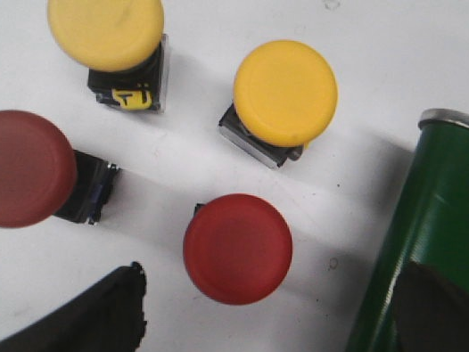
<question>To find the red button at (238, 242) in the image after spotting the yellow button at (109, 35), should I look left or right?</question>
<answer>right</answer>
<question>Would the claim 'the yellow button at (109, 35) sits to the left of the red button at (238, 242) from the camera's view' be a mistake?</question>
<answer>no</answer>
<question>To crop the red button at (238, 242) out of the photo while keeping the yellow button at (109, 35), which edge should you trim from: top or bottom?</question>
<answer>bottom</answer>
